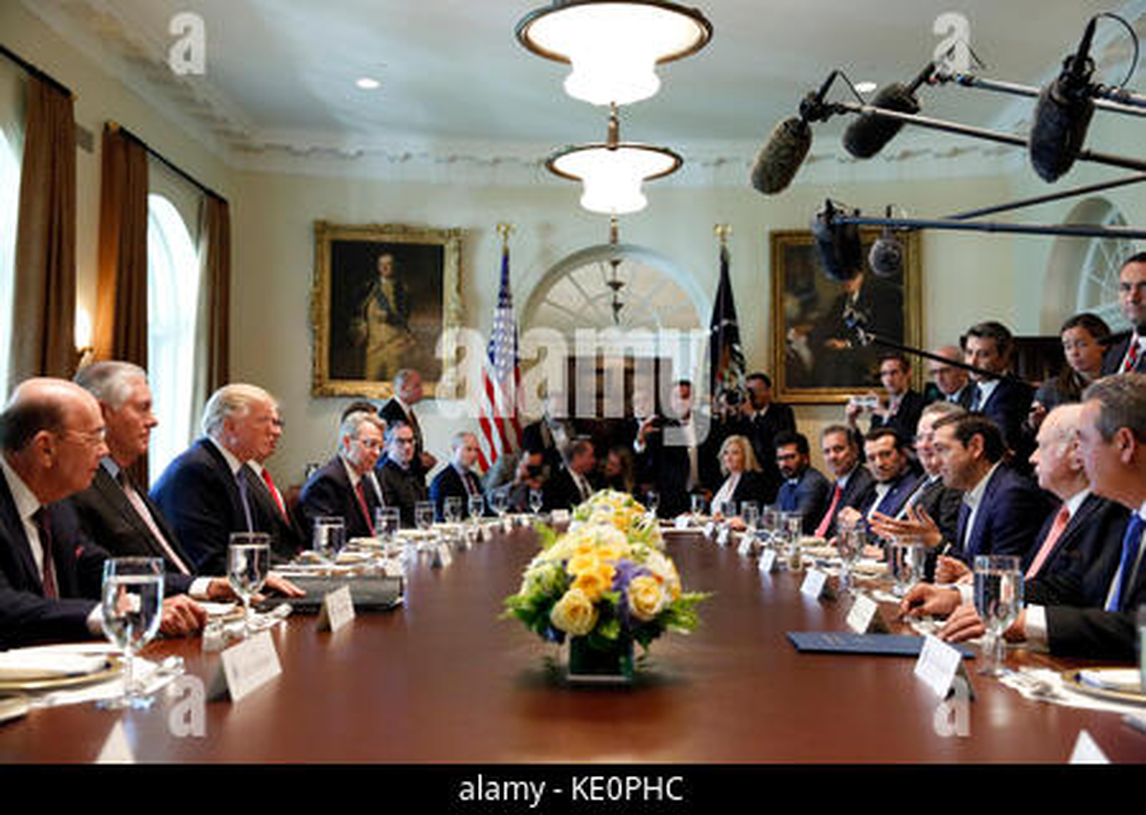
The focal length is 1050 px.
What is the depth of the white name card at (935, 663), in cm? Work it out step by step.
Opposite edges: (950, 644), (934, 695)
Physical size parallel to the image plane ≈ 9.1 cm
Size in the image = √((950 - 934)² + (695 - 644)²) = 53 px
Distance from the camera = focal length × physical size / size in the image = 1050 × 9.1 / 53 = 180.3 cm
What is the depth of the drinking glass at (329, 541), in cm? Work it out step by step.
Opposite edges: (329, 516), (329, 561)
Physical size parallel to the image plane ≈ 13.1 cm
Size in the image = 561 - 516 = 45 px
Distance from the camera = focal length × physical size / size in the image = 1050 × 13.1 / 45 = 305.7 cm
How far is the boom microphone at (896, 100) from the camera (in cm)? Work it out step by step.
Opposite edges: (933, 64), (849, 154)
Physical size parallel to the image plane ≈ 33.8 cm
Size in the image = √((933 - 849)² + (154 - 64)²) = 123 px
Distance from the camera = focal length × physical size / size in the image = 1050 × 33.8 / 123 = 288.5 cm
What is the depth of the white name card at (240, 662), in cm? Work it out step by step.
Opposite edges: (207, 690), (279, 653)
Physical size parallel to the image plane ≈ 13.5 cm
Size in the image = √((279 - 207)² + (690 - 653)²) = 81 px
Distance from the camera = focal length × physical size / size in the image = 1050 × 13.5 / 81 = 175.0 cm
